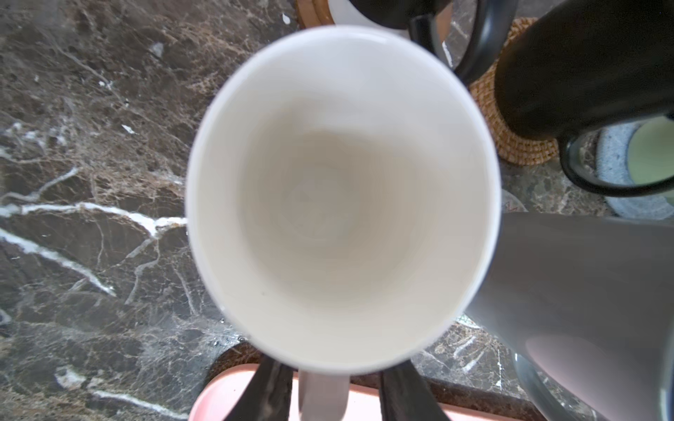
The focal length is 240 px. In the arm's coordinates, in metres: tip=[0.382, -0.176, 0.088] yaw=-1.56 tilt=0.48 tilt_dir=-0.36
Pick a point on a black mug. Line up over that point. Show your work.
Black mug: at (586, 71)
Going straight down, the gripper lands at: (332, 347)
Offset right in the image ≈ 0.143 m
Offset up in the image ≈ 0.120 m
Image right, in the arm's axes = (cos(yaw), sin(yaw)) = (cos(-1.56), sin(-1.56)) = (0.011, -1.000)
Image up, in the arm's axes = (-sin(yaw), cos(yaw)) = (1.000, 0.011)
Move = offset right * image right + offset up * image up = 0.143 * (0.011, -1.000) + 0.120 * (1.000, 0.011) = (0.122, -0.142) m
New position = tip + move = (0.382, -0.176) + (0.122, -0.142) = (0.504, -0.318) m
Distance to move = sqrt(0.122^2 + (-0.142)^2) = 0.187 m
Lined up before the move (within 0.02 m)? 0.187 >= 0.02, so no
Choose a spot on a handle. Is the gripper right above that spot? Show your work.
Handle: at (574, 170)
Going straight down, the gripper lands at: (332, 347)
Offset right in the image ≈ 0.188 m
Offset up in the image ≈ 0.076 m
Image right, in the arm's axes = (cos(yaw), sin(yaw)) = (cos(-1.56), sin(-1.56)) = (0.011, -1.000)
Image up, in the arm's axes = (-sin(yaw), cos(yaw)) = (1.000, 0.011)
Move = offset right * image right + offset up * image up = 0.188 * (0.011, -1.000) + 0.076 * (1.000, 0.011) = (0.078, -0.187) m
New position = tip + move = (0.382, -0.176) + (0.078, -0.187) = (0.460, -0.363) m
Distance to move = sqrt(0.078^2 + (-0.187)^2) = 0.203 m
Lined up (within 0.02 m)? 0.203 >= 0.02, so no
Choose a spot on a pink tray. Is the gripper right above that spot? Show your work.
Pink tray: at (216, 401)
Going straight down, the gripper lands at: (332, 347)
Offset right in the image ≈ -0.065 m
Offset up in the image ≈ -0.069 m
Image right, in the arm's axes = (cos(yaw), sin(yaw)) = (cos(-1.56), sin(-1.56)) = (0.011, -1.000)
Image up, in the arm's axes = (-sin(yaw), cos(yaw)) = (1.000, 0.011)
Move = offset right * image right + offset up * image up = -0.065 * (0.011, -1.000) + (-0.069) * (1.000, 0.011) = (-0.070, 0.064) m
New position = tip + move = (0.382, -0.176) + (-0.070, 0.064) = (0.312, -0.112) m
Distance to move = sqrt((-0.070)^2 + 0.064^2) = 0.095 m
Lined up (within 0.02 m)? 0.095 >= 0.02, so no
